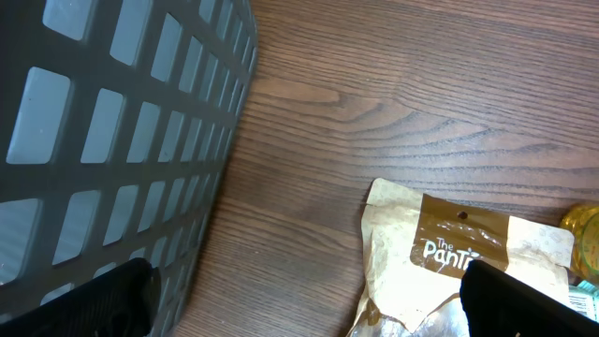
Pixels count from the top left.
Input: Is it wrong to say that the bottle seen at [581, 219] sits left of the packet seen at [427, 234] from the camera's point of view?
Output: yes
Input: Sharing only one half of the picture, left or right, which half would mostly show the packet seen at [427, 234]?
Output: right
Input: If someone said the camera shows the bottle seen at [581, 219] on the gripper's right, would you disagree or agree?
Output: agree
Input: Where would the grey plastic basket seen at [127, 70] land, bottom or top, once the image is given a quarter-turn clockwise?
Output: top
